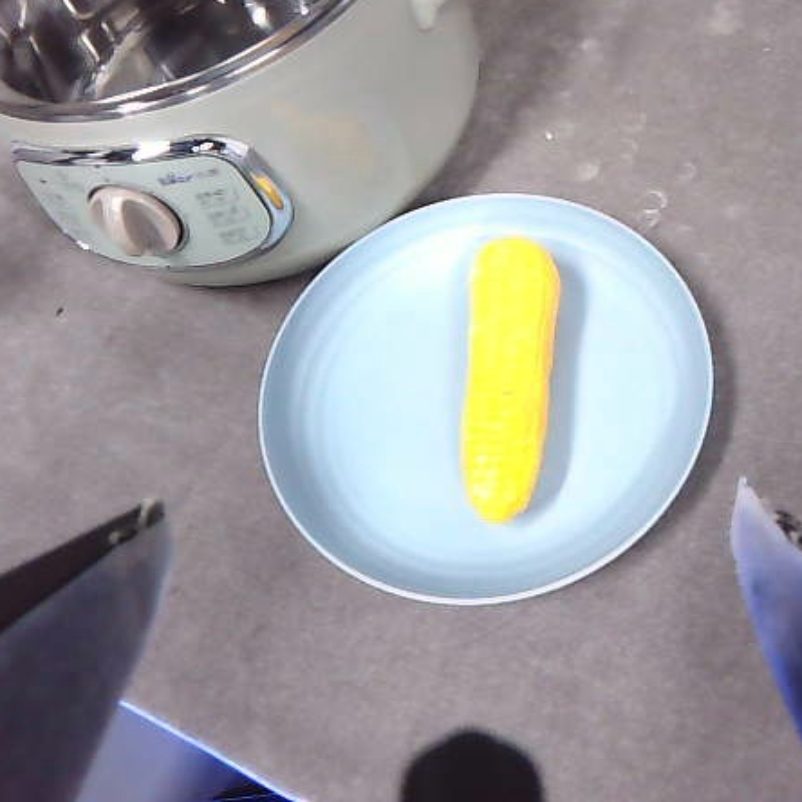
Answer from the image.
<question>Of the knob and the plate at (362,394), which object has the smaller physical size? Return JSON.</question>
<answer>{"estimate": "knob"}</answer>
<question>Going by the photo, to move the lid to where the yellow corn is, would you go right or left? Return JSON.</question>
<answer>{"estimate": "right"}</answer>
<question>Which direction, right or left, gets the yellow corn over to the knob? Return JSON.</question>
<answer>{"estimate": "left"}</answer>
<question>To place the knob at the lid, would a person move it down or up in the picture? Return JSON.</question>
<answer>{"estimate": "up"}</answer>
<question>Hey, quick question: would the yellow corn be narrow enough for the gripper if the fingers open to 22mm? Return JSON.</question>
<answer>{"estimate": false}</answer>
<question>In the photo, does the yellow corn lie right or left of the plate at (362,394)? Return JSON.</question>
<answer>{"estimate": "right"}</answer>
